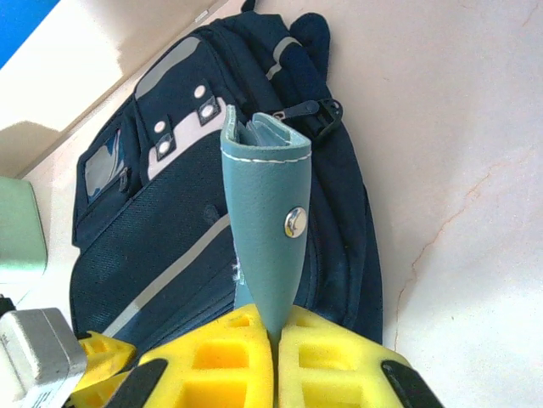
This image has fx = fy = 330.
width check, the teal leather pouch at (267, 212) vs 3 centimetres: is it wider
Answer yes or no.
No.
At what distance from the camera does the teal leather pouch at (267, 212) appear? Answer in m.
0.065 metres.
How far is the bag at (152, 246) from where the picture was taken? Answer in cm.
28.5 centimetres.
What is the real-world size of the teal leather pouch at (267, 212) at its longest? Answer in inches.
2.1 inches.
